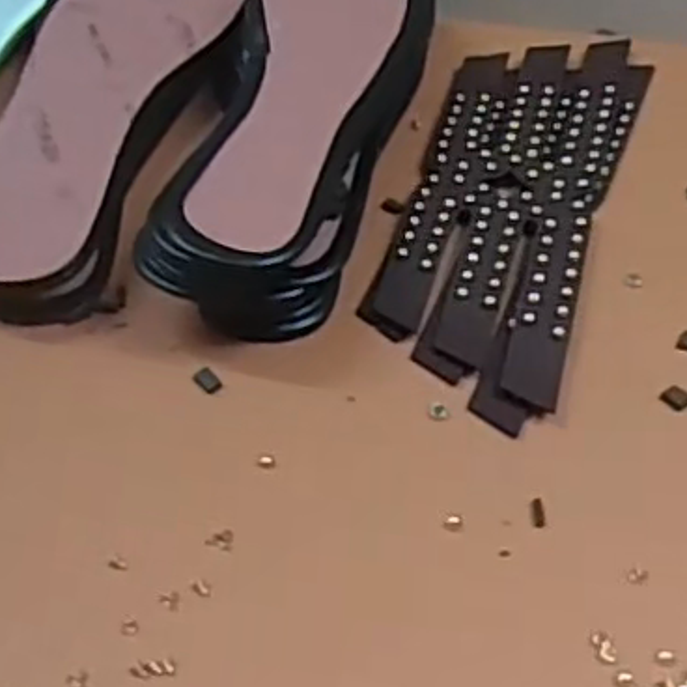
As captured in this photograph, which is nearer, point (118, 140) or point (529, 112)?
point (118, 140)

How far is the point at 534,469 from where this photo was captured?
35.9 cm

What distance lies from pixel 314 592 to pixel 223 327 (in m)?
0.109

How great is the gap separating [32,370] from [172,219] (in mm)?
75

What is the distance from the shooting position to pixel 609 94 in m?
0.483

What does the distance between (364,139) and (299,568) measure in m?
0.173

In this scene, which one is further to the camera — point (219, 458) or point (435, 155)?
point (435, 155)

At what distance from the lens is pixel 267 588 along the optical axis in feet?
1.073

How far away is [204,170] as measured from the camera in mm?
380

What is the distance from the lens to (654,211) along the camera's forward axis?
0.446 m

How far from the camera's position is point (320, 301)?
402 millimetres

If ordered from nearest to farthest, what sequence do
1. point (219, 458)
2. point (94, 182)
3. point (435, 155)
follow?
point (219, 458)
point (94, 182)
point (435, 155)

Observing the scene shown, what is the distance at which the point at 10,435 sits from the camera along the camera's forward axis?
0.362m

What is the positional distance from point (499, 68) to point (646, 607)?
0.865ft

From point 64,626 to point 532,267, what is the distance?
0.683 feet

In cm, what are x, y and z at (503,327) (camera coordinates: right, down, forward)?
(5.6, -0.5, 39.4)

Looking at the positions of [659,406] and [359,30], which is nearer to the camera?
[659,406]

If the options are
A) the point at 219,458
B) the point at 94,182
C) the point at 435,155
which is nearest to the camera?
the point at 219,458

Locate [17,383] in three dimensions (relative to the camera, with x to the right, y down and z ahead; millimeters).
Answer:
(-113, 14, 376)

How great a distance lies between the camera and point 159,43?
0.470 metres

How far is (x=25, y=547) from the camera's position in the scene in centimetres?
33.6

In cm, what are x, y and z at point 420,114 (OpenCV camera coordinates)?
(3.3, -9.8, 48.2)

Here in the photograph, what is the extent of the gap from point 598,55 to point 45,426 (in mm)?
300
